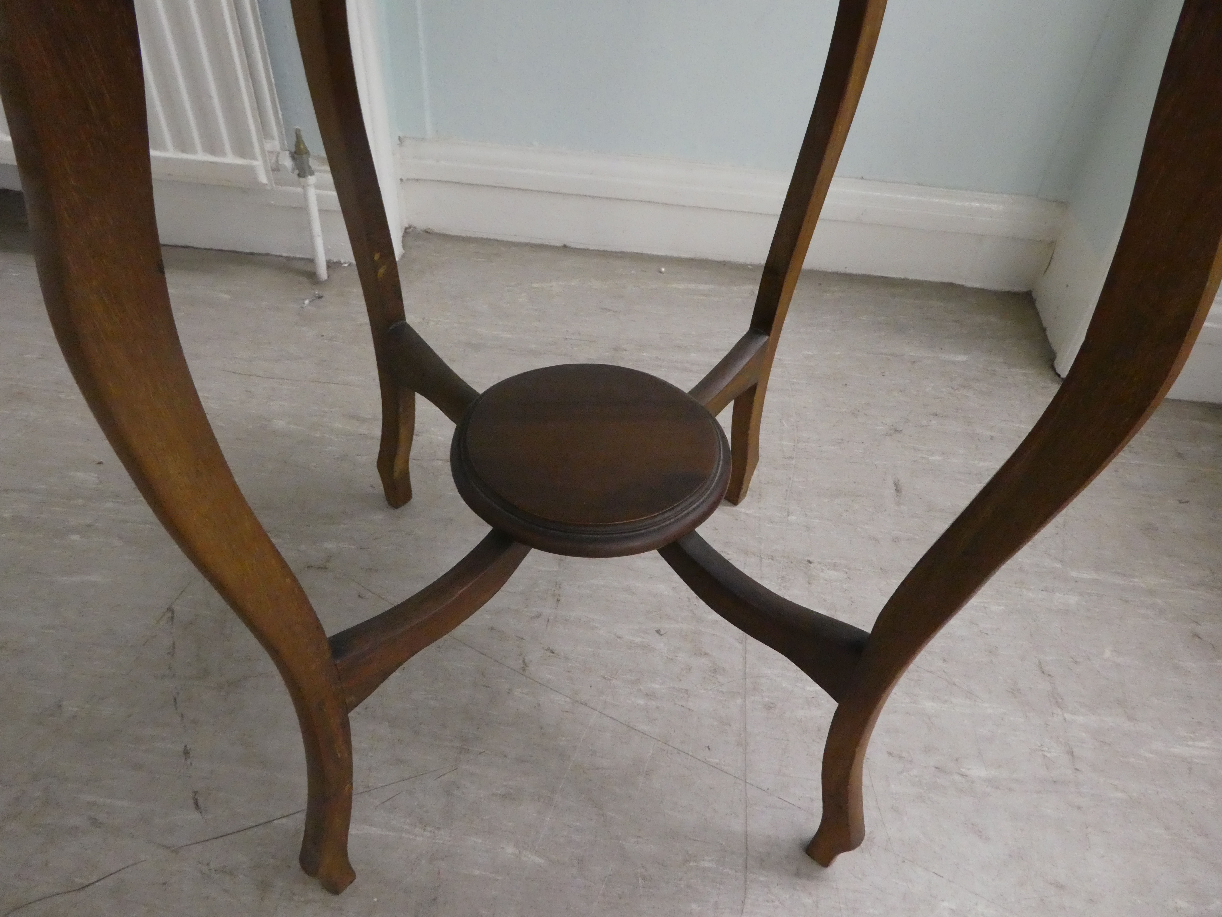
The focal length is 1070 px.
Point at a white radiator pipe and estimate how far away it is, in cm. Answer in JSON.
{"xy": [309, 202], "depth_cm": 124.1}
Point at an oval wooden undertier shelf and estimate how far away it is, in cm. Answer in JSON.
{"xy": [589, 461], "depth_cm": 77.0}
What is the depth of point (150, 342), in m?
0.544
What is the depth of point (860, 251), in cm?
135.9
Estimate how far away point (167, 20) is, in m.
1.098
